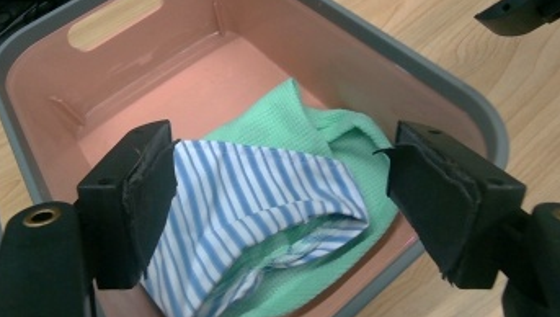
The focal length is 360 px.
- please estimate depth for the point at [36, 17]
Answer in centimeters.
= 148.7
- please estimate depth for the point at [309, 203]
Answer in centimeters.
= 20.9
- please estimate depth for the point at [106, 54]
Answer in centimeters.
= 27.9
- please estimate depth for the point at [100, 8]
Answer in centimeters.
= 25.3
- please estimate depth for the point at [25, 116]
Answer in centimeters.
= 21.8
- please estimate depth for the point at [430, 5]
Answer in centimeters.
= 32.8
